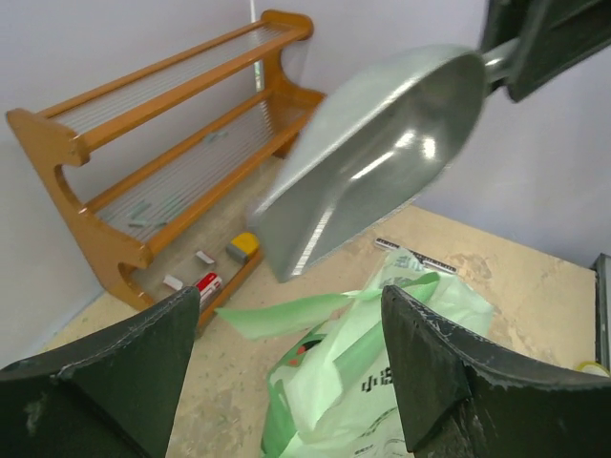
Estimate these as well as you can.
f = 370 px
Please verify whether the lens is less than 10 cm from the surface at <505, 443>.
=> Yes.
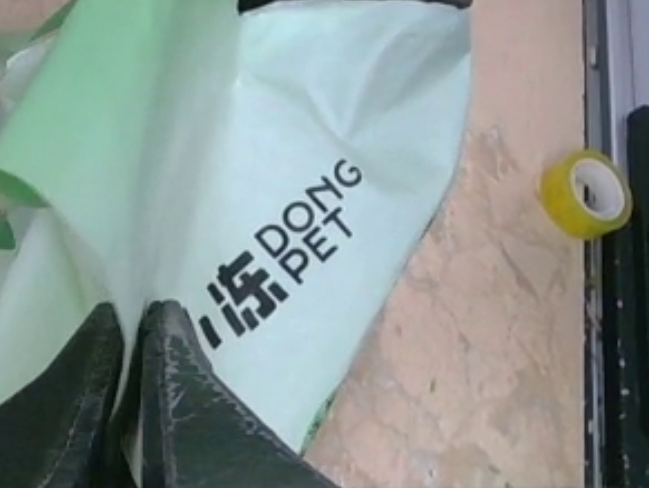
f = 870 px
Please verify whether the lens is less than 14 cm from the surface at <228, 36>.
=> No.
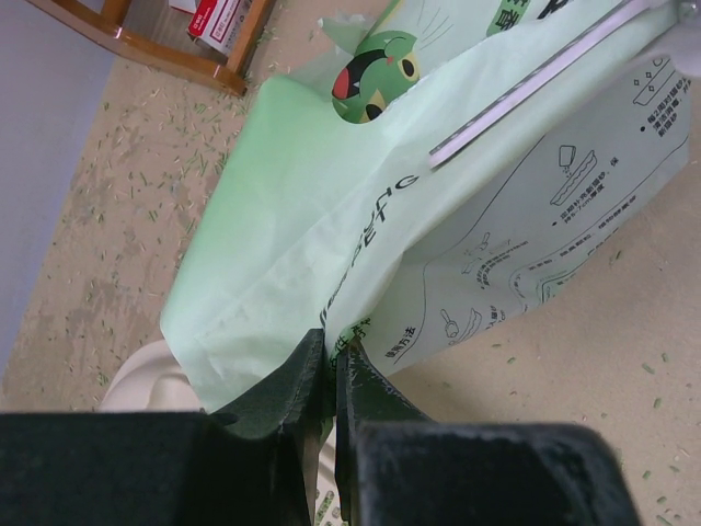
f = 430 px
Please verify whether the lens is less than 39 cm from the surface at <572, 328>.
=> Yes.
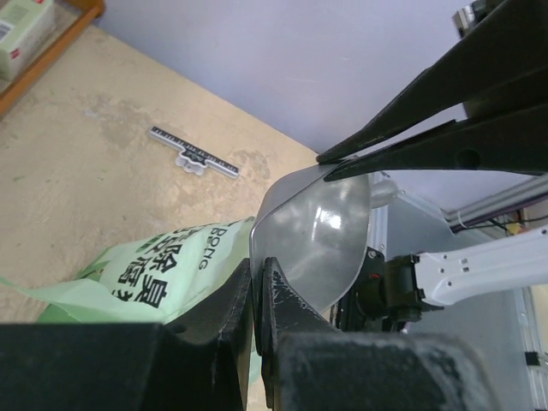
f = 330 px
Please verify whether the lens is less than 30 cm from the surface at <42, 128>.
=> No.
